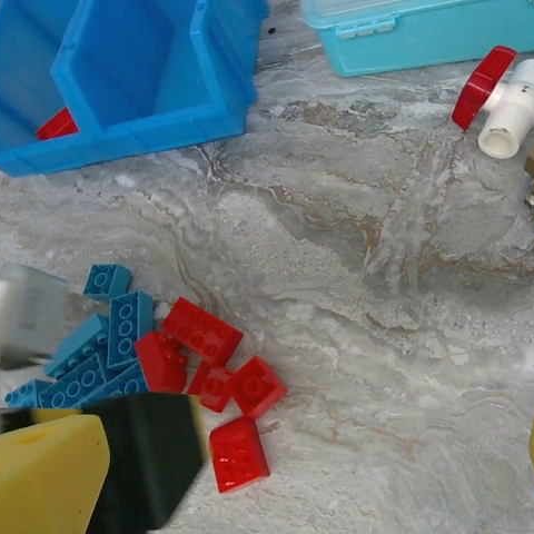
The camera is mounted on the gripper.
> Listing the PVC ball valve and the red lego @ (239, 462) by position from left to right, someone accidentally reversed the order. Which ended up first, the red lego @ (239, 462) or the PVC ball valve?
The PVC ball valve
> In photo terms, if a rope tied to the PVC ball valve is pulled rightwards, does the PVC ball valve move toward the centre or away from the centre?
Away from the centre
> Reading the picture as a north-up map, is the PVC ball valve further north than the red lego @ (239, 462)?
Yes
